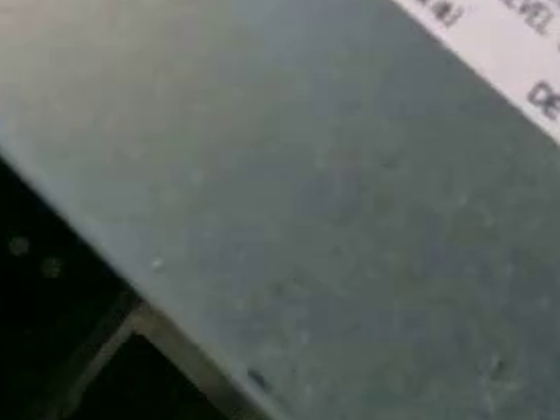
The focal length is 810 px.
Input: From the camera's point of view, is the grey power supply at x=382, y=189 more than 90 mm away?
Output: no
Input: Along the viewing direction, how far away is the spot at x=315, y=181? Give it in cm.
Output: 4.0
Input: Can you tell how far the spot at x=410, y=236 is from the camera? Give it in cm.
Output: 3.9
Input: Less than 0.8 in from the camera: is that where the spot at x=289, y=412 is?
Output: no
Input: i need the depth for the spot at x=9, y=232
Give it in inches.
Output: 7.3
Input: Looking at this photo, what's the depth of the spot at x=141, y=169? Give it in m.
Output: 0.041
